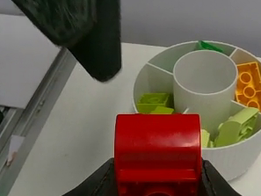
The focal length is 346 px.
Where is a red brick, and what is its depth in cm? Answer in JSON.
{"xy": [156, 144], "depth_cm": 12.4}
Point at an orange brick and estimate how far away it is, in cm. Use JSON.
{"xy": [251, 85], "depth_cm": 37.6}
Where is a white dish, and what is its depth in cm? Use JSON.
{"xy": [248, 149], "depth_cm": 33.0}
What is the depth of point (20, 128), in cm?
46.2
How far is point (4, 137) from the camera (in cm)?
44.5
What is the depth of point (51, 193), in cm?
39.1
